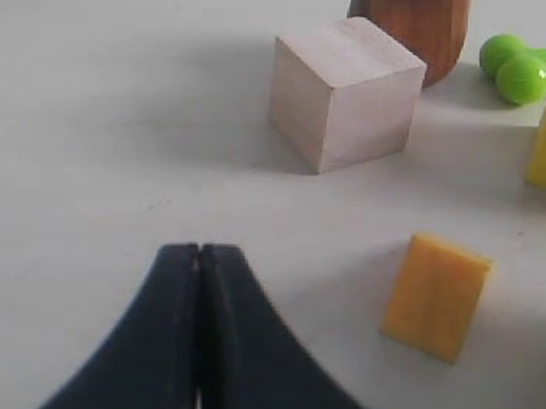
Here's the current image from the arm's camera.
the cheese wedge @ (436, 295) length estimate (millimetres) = 48
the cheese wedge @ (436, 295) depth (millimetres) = 300
